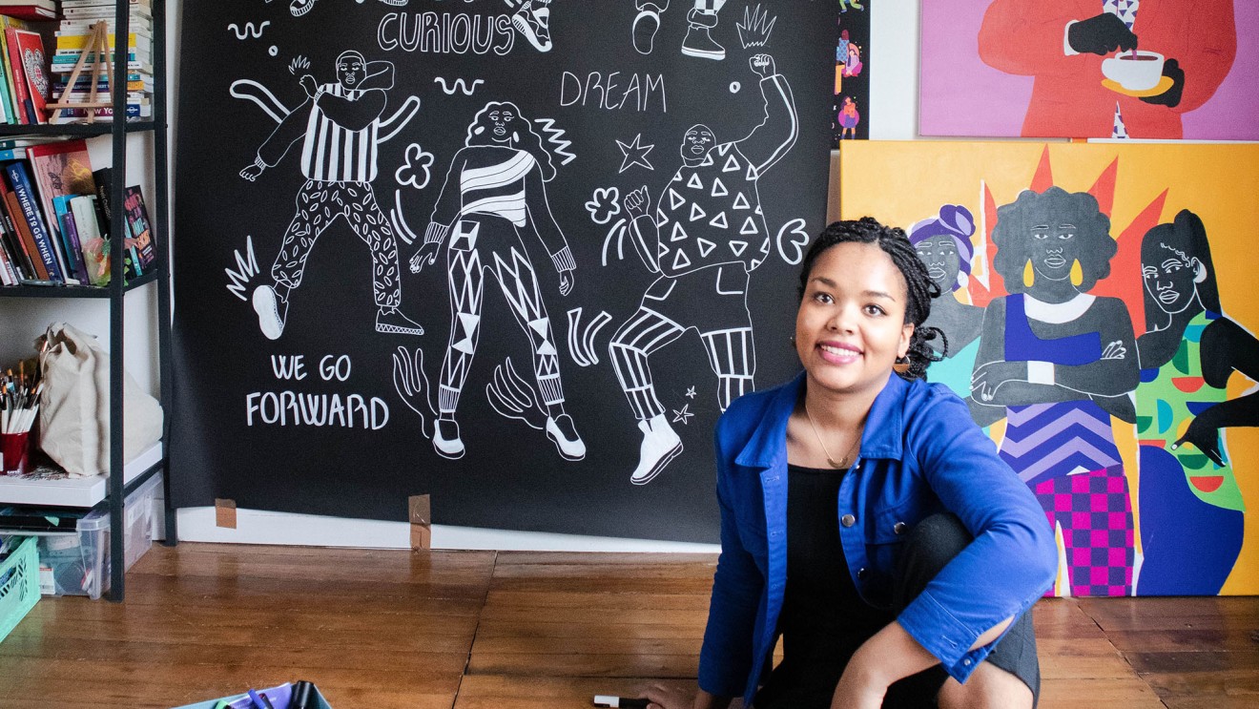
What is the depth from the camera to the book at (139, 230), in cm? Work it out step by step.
Edge pixels: (127, 187), (147, 272)
Physical size across the view ≈ 23.5 cm
Size in pixels = √((147 − 127)² + (272 − 187)²) = 87 px
Focal length ≈ 1040 px
Depth = focal length × physical size / size in pixels = 1040 × 23.5 / 87 = 280.9 cm
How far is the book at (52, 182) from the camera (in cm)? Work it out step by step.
Edge pixels: (28, 146), (57, 251)
Physical size across the view ≈ 27.7 cm
Size in pixels = √((57 − 28)² + (251 − 146)²) = 109 px
Depth = focal length × physical size / size in pixels = 1040 × 27.7 / 109 = 264.3 cm
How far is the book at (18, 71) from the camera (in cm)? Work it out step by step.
Edge pixels: (6, 27), (26, 124)
Physical size across the view ≈ 24.4 cm
Size in pixels = √((26 − 6)² + (124 − 27)²) = 99 px
Depth = focal length × physical size / size in pixels = 1040 × 24.4 / 99 = 256.3 cm
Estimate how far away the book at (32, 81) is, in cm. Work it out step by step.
Edge pixels: (26, 30), (42, 123)
Physical size across the view ≈ 23.5 cm
Size in pixels = √((42 − 26)² + (123 − 30)²) = 94 px
Depth = focal length × physical size / size in pixels = 1040 × 23.5 / 94 = 260.0 cm
